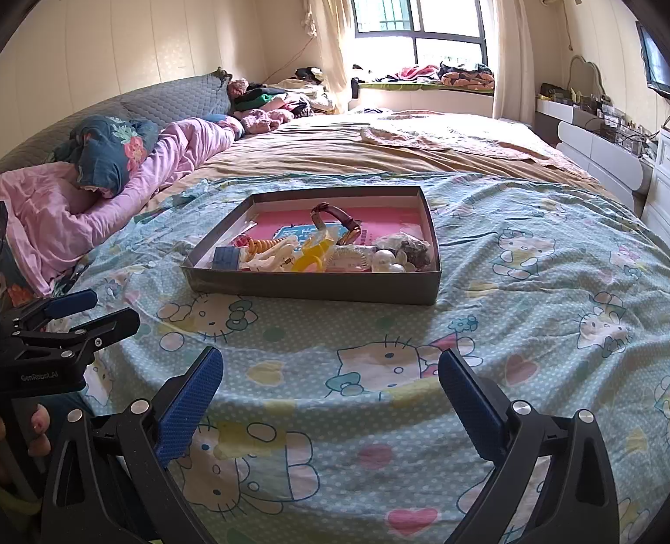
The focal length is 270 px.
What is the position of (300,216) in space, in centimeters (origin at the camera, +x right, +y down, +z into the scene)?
(-5.8, -9.4, 44.2)

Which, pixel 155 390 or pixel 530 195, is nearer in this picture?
pixel 155 390

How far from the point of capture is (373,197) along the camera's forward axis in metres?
0.430

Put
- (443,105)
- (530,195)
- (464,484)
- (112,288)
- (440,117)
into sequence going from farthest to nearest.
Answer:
(443,105) → (440,117) → (530,195) → (112,288) → (464,484)

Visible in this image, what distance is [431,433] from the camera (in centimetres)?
15.0

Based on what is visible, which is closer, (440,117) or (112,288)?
(112,288)

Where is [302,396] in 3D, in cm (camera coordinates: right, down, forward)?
(-2.5, 9.7, 19.1)

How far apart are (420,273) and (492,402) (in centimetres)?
17.6

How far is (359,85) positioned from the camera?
2.355 meters

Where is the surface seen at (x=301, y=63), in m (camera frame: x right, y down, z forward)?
(-0.347, -2.255, 2.225)

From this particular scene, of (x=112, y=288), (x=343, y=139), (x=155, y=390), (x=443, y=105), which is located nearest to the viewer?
(x=155, y=390)

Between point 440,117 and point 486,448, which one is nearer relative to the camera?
point 486,448

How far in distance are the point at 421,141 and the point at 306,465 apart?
865 mm

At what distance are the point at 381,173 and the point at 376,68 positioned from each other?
9.734ft

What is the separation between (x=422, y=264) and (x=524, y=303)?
0.122 m

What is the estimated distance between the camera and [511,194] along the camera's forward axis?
0.421m

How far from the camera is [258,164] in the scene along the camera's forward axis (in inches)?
31.89

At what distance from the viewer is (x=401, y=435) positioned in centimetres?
15.4

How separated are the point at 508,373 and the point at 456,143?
812mm

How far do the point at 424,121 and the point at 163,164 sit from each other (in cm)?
120.9

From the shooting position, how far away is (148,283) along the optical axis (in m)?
0.335

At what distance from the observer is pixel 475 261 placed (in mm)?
283

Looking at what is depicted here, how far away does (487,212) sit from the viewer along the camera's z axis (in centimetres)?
36.6
